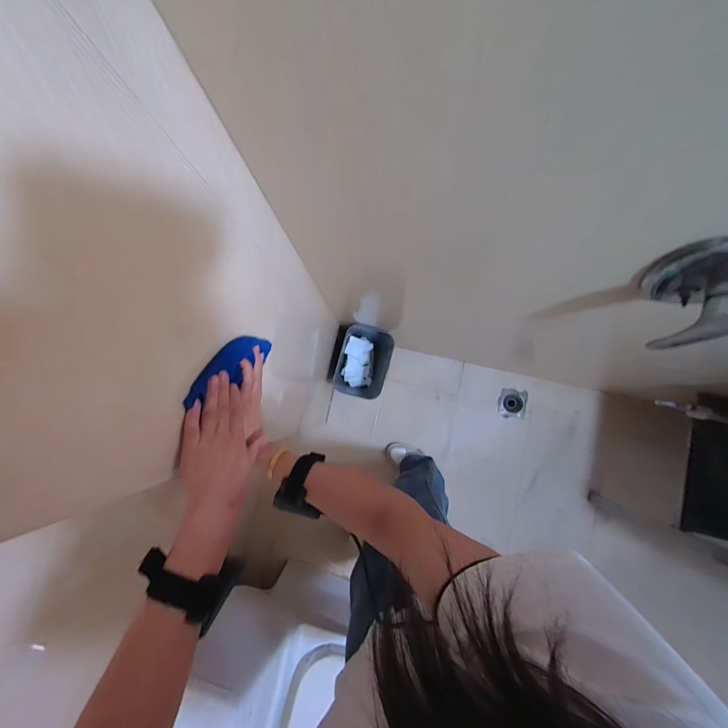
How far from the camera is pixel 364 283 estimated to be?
4.010 feet

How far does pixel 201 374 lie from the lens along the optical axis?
368 mm

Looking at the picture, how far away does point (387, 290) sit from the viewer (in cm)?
119.0

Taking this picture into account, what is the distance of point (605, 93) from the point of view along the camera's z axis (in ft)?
1.943

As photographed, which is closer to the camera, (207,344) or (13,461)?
(13,461)

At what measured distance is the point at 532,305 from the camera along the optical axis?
0.775 m

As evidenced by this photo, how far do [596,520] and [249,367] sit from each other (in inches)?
58.51

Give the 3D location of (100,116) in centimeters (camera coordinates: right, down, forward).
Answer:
(-16.3, -15.2, 19.8)

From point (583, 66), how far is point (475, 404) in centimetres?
100.3

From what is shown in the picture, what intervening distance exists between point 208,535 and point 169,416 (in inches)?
4.98

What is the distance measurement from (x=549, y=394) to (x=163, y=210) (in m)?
1.385

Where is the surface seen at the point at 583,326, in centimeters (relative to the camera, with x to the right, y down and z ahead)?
(80.1, -13.8, 116.9)

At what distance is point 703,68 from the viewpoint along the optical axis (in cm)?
43.7

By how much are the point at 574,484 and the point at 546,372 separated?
477 mm

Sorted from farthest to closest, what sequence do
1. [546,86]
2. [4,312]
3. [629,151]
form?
[546,86] > [629,151] > [4,312]

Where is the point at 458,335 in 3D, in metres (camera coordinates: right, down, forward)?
(0.301, -0.090, 1.017)

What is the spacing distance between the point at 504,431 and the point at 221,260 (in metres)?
1.246

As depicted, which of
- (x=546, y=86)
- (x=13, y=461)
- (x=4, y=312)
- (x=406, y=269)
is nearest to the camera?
(x=4, y=312)

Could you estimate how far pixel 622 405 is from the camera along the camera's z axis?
113.5cm

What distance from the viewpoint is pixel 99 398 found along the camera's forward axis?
258mm

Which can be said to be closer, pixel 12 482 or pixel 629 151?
pixel 12 482

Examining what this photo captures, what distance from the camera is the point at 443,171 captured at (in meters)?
0.957

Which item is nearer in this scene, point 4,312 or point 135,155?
point 4,312
